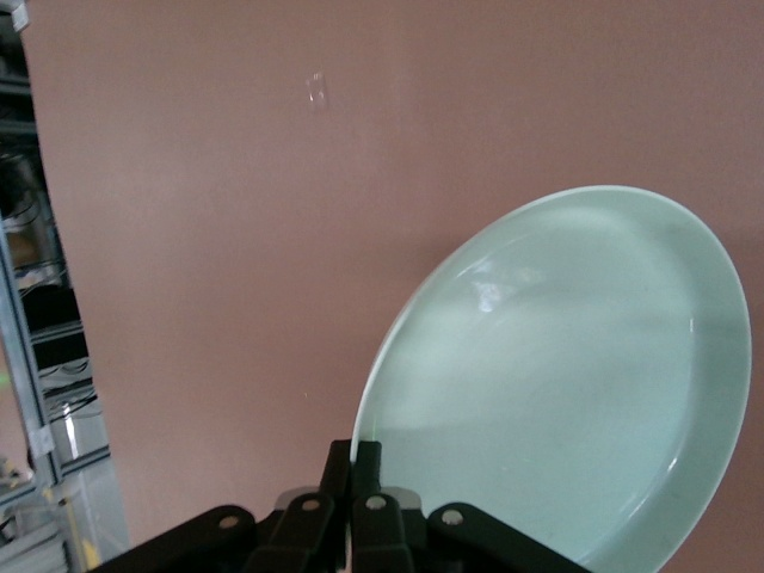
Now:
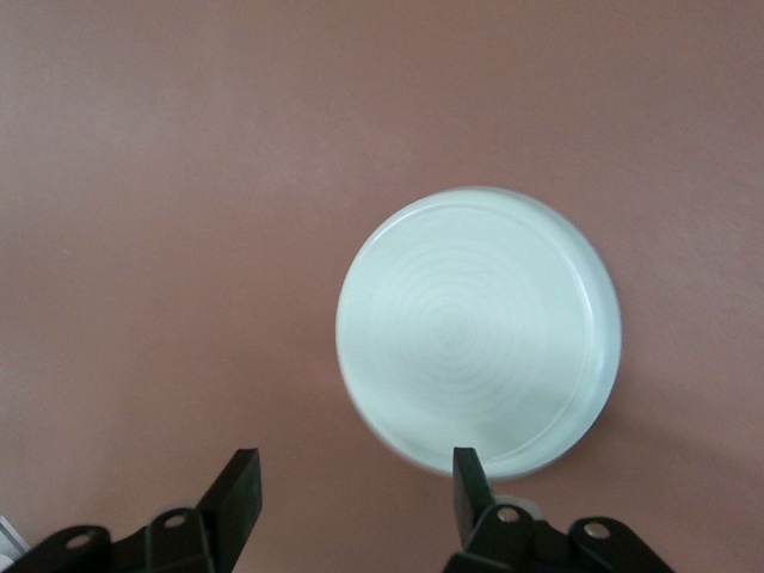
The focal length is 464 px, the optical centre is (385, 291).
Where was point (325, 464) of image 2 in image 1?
out of view
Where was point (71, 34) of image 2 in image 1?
[233, 178]
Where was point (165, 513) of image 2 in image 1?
on the gripper
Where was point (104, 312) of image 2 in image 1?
hidden
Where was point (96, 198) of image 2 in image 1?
[320, 341]
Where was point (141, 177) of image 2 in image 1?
[371, 314]
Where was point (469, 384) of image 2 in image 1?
out of view
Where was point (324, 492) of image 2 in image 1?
out of view
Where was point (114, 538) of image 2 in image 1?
on the gripper
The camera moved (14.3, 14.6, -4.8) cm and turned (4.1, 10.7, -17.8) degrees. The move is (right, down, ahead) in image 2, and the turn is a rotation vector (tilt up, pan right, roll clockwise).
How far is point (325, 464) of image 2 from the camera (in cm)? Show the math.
Same point in image 1: out of view, so can't triangulate
Depth ≈ 34.4 cm
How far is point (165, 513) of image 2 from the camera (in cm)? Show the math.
Same point in image 1: it moves with the camera, so can't triangulate
Depth ≈ 11.3 cm
